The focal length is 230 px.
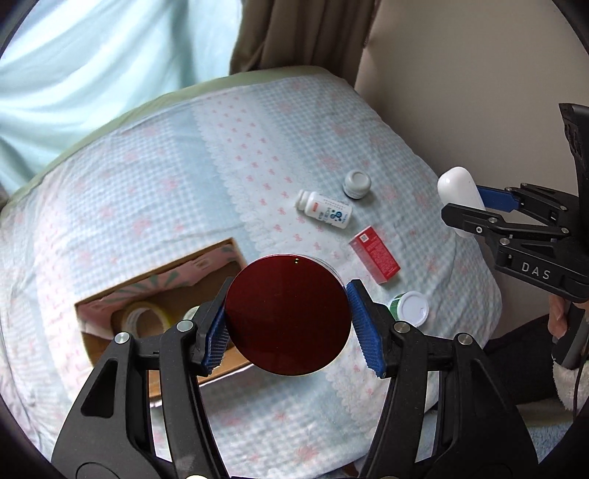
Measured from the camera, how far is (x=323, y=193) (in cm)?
47.5

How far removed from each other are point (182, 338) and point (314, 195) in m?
0.375

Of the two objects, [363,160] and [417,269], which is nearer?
[417,269]

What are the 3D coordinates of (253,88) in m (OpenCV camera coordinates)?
(-0.121, -0.401, 0.568)

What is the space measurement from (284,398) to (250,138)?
543 mm

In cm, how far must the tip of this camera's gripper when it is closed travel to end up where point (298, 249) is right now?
29.2

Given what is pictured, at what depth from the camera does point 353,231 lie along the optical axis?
45.2cm

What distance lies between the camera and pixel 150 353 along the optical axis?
0.204 feet

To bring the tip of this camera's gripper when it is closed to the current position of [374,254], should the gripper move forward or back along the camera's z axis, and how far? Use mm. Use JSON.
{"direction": "forward", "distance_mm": 268}

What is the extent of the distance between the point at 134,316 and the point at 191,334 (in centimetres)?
35.6

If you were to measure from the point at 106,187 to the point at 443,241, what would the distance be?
0.821 meters

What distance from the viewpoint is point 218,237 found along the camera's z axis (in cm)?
40.4

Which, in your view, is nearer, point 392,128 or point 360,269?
point 360,269

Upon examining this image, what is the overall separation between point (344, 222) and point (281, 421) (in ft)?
1.273

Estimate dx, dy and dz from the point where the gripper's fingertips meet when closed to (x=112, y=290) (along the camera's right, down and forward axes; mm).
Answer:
(-277, 63, 121)

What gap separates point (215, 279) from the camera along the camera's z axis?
372 mm

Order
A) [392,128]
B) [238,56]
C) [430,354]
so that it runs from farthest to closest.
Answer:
1. [392,128]
2. [238,56]
3. [430,354]

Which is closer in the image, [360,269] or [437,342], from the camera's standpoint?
[437,342]

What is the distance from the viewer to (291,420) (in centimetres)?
28.8

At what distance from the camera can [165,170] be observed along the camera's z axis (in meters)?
0.439

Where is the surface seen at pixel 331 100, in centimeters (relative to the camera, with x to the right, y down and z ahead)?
(10.8, -37.7, 60.1)

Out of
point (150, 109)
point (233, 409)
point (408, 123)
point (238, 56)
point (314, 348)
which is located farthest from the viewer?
point (408, 123)

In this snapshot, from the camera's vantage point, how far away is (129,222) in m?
0.381

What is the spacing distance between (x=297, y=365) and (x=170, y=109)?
663mm

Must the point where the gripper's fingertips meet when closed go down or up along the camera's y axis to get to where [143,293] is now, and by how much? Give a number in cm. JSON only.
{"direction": "down", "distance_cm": 7.9}

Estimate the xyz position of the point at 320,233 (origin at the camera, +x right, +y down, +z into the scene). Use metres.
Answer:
(0.049, 0.015, 0.441)

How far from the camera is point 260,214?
17.12 inches
